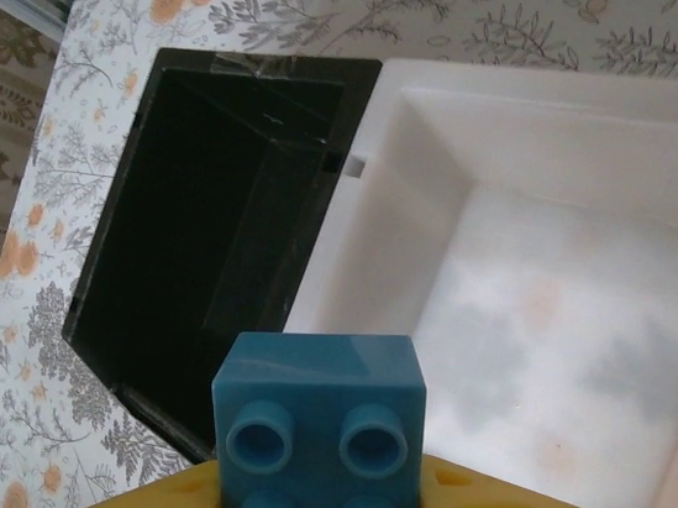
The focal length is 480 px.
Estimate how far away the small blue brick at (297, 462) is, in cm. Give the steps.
Physical size ≈ 3.0 cm
Endpoints: (220, 462), (419, 462)
Size in the image = 419 - 220 = 199 px
Depth = focal length * physical size / size in the image = 480 * 3.0 / 199 = 7.2 cm
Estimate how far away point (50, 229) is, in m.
0.402
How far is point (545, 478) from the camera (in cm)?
17.5
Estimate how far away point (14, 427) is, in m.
0.389
